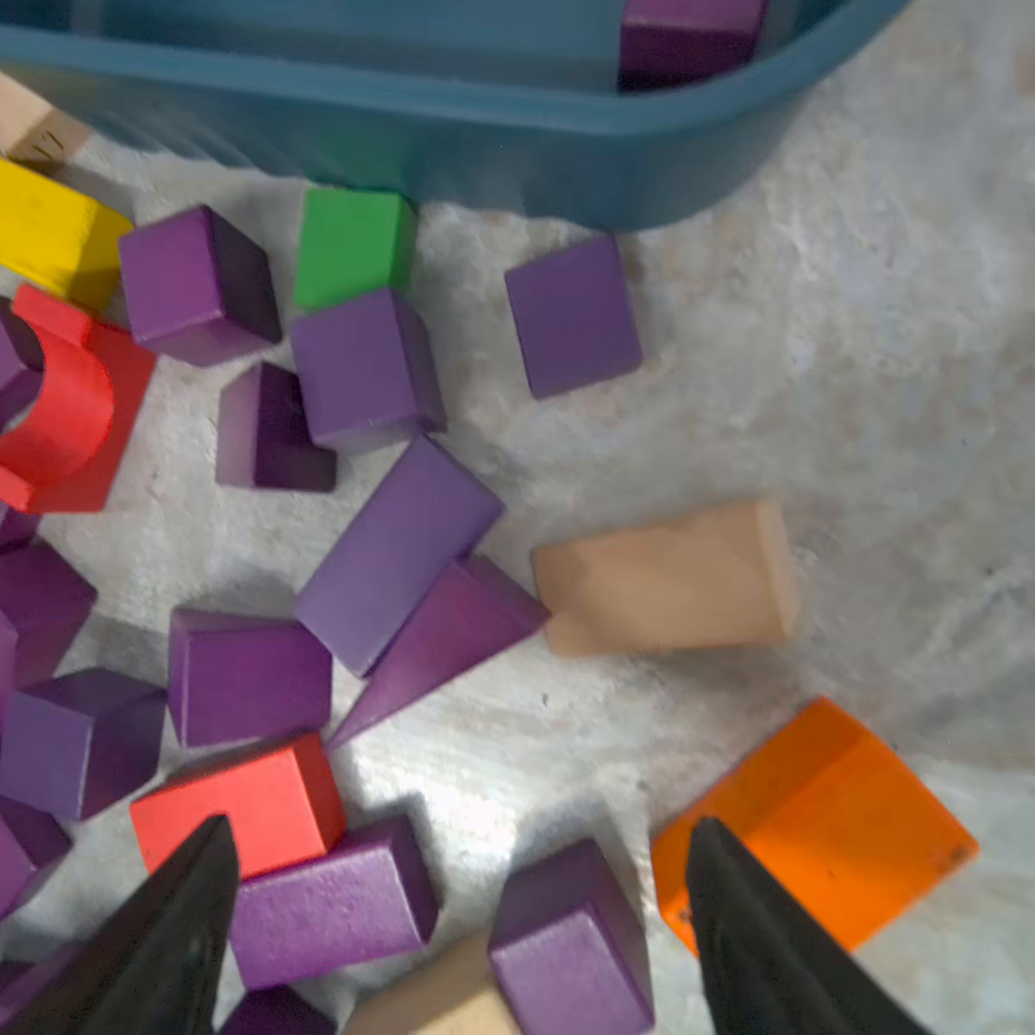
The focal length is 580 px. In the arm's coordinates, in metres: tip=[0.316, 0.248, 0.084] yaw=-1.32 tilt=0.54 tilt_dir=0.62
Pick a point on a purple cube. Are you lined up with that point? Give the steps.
Purple cube: at (571, 933)
Where the gripper would land: (530, 716)
Offset right in the picture ≈ 0.012 m
Offset up in the picture ≈ -0.040 m
Picture right, in the arm's axes = (cos(yaw), sin(yaw)) = (cos(-1.32), sin(-1.32)) = (0.248, -0.969)
Picture up, in the arm's axes = (-sin(yaw), cos(yaw)) = (0.969, 0.248)
Move = offset right · picture right + offset up · picture up = 0.012 · (0.248, -0.969) + (-0.040) · (0.969, 0.248) = (-0.036, -0.022) m
New position = tip + move = (0.316, 0.248) + (-0.036, -0.022) = (0.280, 0.226) m
Length of the move = √((-0.036)² + (-0.022)²) = 0.042 m
Lined up (within 0.02 m)? 0.042 ≥ 0.02, so no
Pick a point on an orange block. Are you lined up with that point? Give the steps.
Orange block: at (822, 823)
Where the gripper would land: (530, 716)
Offset right in the picture ≈ 0.067 m
Offset up in the picture ≈ -0.010 m
Picture right, in the arm's axes = (cos(yaw), sin(yaw)) = (cos(-1.32), sin(-1.32)) = (0.248, -0.969)
Picture up, in the arm's axes = (-sin(yaw), cos(yaw)) = (0.969, 0.248)
Move = offset right · picture right + offset up · picture up = 0.067 · (0.248, -0.969) + (-0.010) · (0.969, 0.248) = (0.007, -0.067) m
New position = tip + move = (0.316, 0.248) + (0.007, -0.067) = (0.323, 0.181) m
Length of the move = √(0.007² + (-0.067)²) = 0.067 m
Lined up (within 0.02 m)? 0.067 ≥ 0.02, so no
